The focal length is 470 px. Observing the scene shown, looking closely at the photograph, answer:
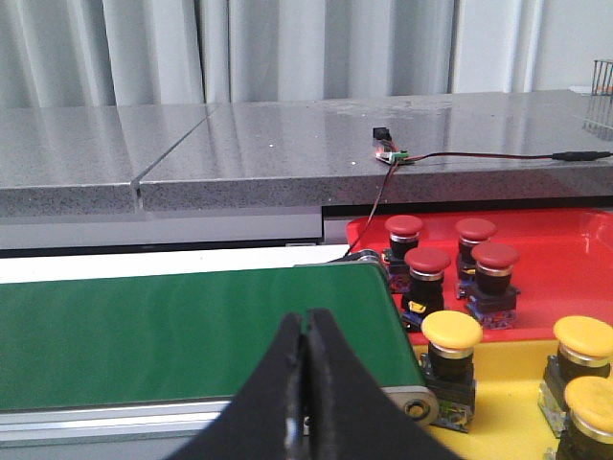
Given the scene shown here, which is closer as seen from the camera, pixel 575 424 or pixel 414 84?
pixel 575 424

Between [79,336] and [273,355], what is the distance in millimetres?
293

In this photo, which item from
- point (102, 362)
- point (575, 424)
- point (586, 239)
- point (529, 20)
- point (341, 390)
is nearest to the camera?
point (341, 390)

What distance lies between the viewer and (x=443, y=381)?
31.7 centimetres

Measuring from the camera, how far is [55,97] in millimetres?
1197

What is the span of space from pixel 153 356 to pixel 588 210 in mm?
533

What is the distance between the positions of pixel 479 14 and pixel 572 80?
11.43 inches

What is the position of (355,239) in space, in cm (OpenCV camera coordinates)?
(6.2, 2.4, 55.9)

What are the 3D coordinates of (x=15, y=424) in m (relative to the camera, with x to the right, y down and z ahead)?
(-0.164, 0.117, 0.271)

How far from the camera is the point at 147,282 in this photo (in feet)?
1.307

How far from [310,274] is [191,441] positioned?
33.4cm

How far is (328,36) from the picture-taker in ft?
3.779

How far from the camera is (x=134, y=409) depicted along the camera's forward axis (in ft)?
0.892

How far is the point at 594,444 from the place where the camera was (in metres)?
0.250

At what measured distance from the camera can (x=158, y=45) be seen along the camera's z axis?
3.730 feet

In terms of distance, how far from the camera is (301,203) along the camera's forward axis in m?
0.578

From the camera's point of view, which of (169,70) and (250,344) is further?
(169,70)

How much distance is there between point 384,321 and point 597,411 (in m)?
0.132

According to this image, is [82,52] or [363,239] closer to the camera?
[363,239]

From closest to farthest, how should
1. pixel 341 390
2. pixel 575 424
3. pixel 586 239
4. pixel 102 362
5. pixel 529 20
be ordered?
pixel 341 390
pixel 575 424
pixel 102 362
pixel 586 239
pixel 529 20

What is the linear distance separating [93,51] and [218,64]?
0.987 feet

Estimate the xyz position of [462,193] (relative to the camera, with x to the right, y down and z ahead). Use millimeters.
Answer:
(192, -31, 572)

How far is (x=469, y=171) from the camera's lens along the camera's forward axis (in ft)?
1.840
